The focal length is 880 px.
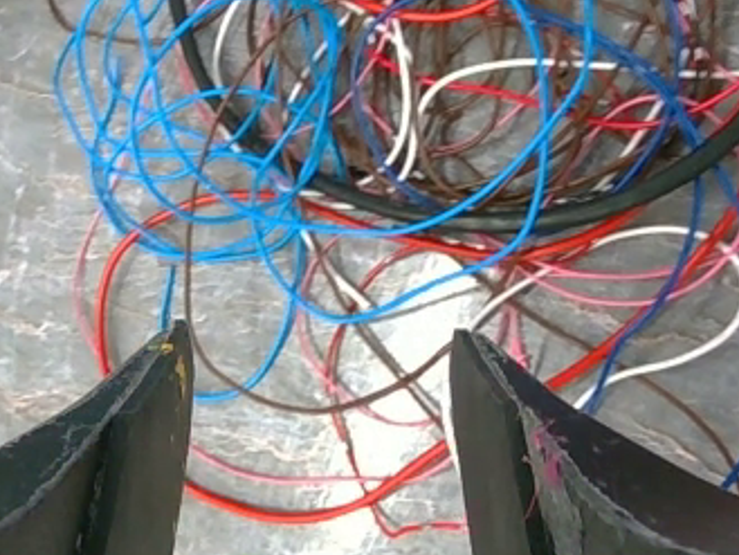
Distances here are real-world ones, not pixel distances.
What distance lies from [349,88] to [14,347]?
0.560ft

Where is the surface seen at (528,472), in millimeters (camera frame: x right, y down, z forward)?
(17, 21, 95)

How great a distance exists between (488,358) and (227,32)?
8.72 inches

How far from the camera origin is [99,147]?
33.5 cm

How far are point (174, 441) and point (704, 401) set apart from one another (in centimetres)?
16.4

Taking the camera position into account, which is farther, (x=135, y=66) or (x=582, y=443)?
(x=135, y=66)

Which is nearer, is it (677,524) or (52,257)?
(677,524)

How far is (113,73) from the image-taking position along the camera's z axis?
33.5cm

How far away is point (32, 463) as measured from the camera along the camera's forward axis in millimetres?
90

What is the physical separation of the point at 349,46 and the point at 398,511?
14.9 cm

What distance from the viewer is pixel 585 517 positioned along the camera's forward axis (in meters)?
0.076

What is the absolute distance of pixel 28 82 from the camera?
354mm

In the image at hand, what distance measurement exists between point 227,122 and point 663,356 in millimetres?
156

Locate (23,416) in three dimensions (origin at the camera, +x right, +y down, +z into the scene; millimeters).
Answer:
(-134, 54, 337)

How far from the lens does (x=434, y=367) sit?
0.274 m

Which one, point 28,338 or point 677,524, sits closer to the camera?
point 677,524

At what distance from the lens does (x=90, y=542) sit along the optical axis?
86 millimetres

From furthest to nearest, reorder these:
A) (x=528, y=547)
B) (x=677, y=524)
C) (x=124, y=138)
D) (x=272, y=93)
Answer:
1. (x=124, y=138)
2. (x=272, y=93)
3. (x=528, y=547)
4. (x=677, y=524)

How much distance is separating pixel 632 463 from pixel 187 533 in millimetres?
240

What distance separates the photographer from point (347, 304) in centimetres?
28.7

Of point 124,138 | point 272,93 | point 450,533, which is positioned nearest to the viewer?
point 450,533

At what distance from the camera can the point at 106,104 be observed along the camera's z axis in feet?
1.100

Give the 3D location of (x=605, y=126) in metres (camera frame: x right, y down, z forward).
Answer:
(0.067, -0.043, 0.251)
